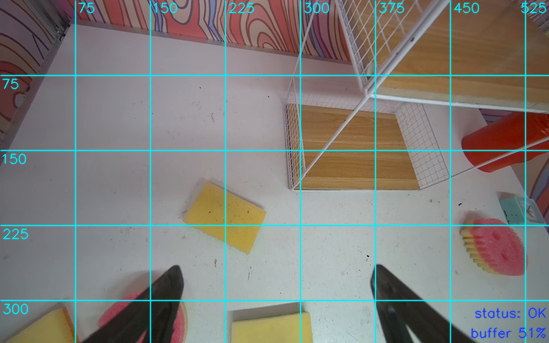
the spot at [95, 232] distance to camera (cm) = 28.5
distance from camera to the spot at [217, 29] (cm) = 48.7
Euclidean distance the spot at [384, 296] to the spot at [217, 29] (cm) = 59.1
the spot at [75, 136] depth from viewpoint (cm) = 33.2
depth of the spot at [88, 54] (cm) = 39.9
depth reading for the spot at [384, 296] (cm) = 8.4
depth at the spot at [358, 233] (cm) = 36.5
